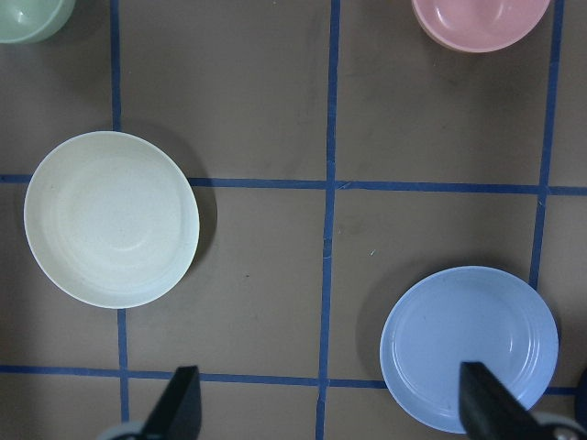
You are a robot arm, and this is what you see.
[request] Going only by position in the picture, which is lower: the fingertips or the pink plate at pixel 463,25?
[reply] In the picture, the fingertips appear lower than the pink plate at pixel 463,25.
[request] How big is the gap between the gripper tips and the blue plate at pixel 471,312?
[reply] I estimate 392 mm.
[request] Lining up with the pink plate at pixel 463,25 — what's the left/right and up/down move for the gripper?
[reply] That's 165 mm to the right and 231 mm up.
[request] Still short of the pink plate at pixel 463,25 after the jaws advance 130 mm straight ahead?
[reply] Yes.
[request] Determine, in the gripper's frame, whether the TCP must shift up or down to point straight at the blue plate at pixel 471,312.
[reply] For pointing at the blue plate at pixel 471,312, the required vertical shift in the gripper's frame is down.
